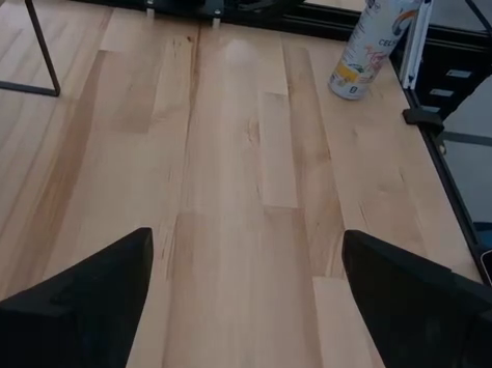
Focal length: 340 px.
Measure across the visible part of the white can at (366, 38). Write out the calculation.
True size ~ 5.3 cm
Endpoints: (354, 31), (389, 53)
Size in the image = sqrt((389 - 354)**2 + (53 - 31)**2) = 41 px
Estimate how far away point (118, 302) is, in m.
0.08
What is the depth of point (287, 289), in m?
0.32
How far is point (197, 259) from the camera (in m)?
0.33
